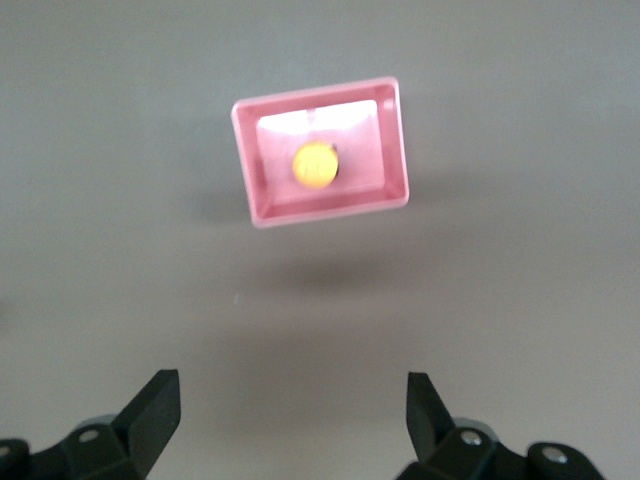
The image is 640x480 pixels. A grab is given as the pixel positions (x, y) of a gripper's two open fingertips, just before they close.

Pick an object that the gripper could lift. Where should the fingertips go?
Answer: [[311, 83], [316, 115]]

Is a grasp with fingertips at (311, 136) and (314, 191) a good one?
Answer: Yes

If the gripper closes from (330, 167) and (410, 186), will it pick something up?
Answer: No

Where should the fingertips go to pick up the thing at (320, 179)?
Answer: [[282, 168], [346, 159]]

